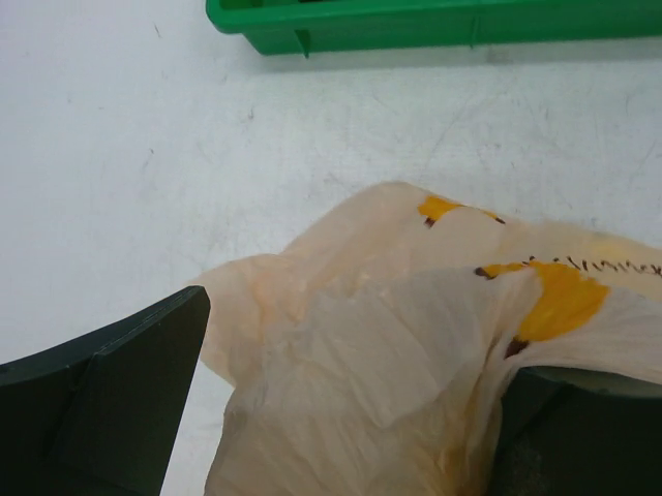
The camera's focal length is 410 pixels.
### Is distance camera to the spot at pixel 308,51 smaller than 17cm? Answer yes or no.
no

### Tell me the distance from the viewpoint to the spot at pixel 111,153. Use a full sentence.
By my estimate, the spot at pixel 111,153 is 36.4cm from the camera.

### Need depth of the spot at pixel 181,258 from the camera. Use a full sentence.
By my estimate, the spot at pixel 181,258 is 33.5cm from the camera.

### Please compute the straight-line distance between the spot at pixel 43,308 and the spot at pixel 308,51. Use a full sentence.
The segment joining the spot at pixel 43,308 and the spot at pixel 308,51 has a length of 32.2cm.

